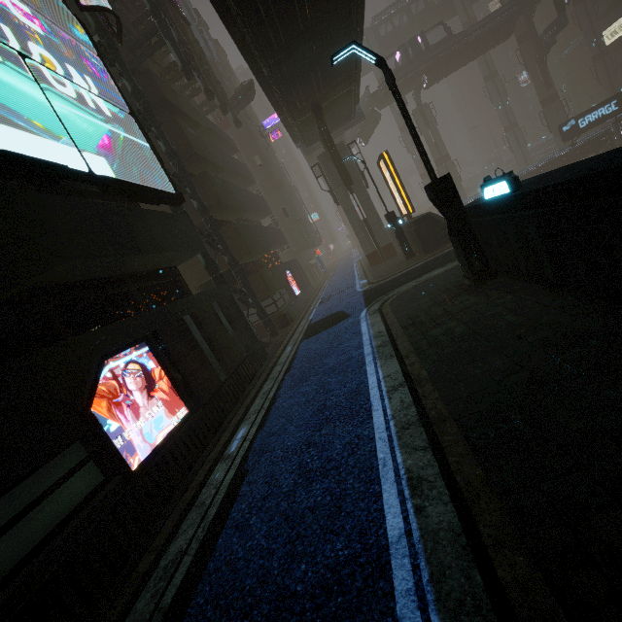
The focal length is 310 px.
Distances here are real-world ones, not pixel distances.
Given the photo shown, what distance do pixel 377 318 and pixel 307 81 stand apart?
1397 centimetres

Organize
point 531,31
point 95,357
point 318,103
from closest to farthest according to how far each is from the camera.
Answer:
point 95,357 → point 318,103 → point 531,31

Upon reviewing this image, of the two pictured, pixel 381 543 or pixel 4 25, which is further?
pixel 4 25

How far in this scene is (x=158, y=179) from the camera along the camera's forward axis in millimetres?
10719

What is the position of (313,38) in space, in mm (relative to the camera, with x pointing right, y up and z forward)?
(105, 11834, 13500)

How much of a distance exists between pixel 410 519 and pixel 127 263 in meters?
8.92

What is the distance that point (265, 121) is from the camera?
76688 mm

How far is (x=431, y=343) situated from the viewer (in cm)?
662

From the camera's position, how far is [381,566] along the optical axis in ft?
9.37

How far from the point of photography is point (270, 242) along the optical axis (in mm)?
22438

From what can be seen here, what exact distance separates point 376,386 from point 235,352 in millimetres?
5928

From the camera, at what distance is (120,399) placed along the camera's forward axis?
5922 millimetres

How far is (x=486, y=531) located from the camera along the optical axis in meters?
2.66

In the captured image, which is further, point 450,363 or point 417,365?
point 417,365

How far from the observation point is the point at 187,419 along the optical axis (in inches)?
279

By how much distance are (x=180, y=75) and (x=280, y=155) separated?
6296cm

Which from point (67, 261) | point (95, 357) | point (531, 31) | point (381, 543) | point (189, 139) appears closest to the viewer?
point (381, 543)

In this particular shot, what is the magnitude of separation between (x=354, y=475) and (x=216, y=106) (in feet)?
94.9

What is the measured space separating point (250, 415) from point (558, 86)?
347 ft

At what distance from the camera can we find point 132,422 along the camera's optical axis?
19.5 ft

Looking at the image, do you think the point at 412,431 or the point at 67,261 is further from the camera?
the point at 67,261

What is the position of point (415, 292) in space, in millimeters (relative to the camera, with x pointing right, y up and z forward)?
(3732, 677, 11109)

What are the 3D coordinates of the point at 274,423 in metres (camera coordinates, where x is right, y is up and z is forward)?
(-0.80, -2.47, 6.84)
